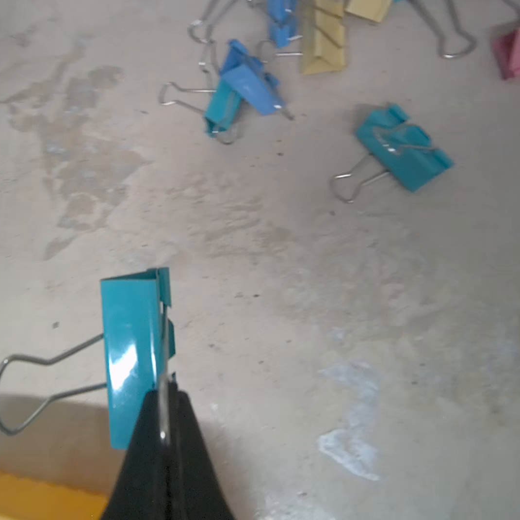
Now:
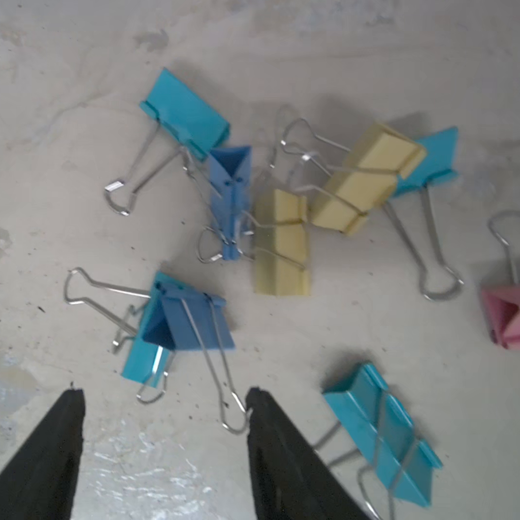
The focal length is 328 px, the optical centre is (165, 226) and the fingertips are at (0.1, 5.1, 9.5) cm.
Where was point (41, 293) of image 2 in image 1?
[144, 102]
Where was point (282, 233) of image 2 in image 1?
[321, 14]
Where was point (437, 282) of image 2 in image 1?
[454, 45]
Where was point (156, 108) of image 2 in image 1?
out of view
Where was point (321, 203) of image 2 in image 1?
out of view
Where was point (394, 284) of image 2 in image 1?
[417, 53]
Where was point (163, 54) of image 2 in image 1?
out of view
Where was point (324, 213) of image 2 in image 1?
out of view
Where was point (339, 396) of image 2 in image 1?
[366, 130]
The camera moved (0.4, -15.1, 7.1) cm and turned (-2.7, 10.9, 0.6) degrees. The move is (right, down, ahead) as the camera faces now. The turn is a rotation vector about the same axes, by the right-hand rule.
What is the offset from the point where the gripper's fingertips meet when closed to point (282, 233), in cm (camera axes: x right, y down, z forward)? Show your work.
Same point in image 1: (321, 14)
Lens distortion: small, but non-square pixels can throw off triangulation
Depth by eye ≈ 16.8 cm
Right of the camera = (x - centre x) × depth / focal length = (282 - 165) × 16.8 / 328 = 6.0 cm
Down from the camera = (y - centre y) × depth / focal length = (233 - 226) × 16.8 / 328 = 0.4 cm
Offset = (right, down, depth) - fingertips = (6.0, 0.4, 16.8) - (0.1, 5.1, 9.5) = (5.9, -4.7, 7.3) cm
If I closed now, would that point be between the fingertips? no
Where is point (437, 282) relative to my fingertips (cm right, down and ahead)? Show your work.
Same point in image 1: (454, 45)
Lens distortion: small, but non-square pixels can throw off triangulation
Depth by eye ≈ 17.2 cm
Right of the camera = (x - centre x) × depth / focal length = (437 - 165) × 17.2 / 328 = 14.3 cm
Down from the camera = (y - centre y) × depth / focal length = (282 - 226) × 17.2 / 328 = 2.9 cm
Offset = (right, down, depth) - fingertips = (14.3, 2.9, 17.2) - (0.1, 5.1, 9.5) = (14.2, -2.2, 7.7) cm
If I closed now, would that point be between the fingertips? no
